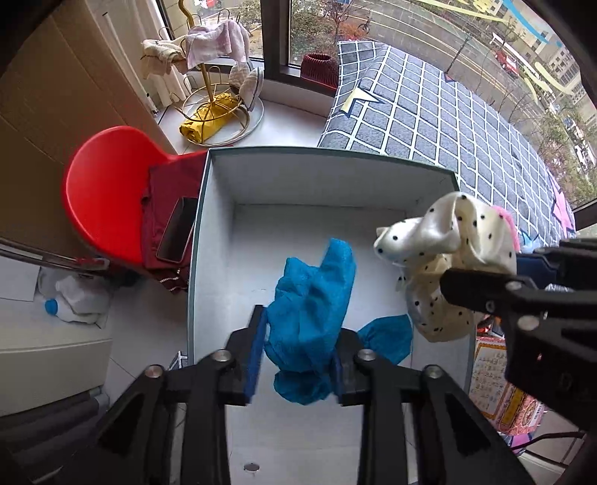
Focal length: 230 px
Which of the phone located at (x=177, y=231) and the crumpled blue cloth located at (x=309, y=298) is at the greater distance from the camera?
The phone
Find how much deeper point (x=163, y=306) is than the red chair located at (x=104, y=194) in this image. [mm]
390 millimeters
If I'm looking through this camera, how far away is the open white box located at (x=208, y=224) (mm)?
156 millimeters
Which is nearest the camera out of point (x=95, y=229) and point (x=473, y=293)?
Point (x=473, y=293)
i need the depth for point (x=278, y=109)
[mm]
928 millimeters
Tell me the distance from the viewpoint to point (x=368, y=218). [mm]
243 millimeters
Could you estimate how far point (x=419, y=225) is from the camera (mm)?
92 millimeters
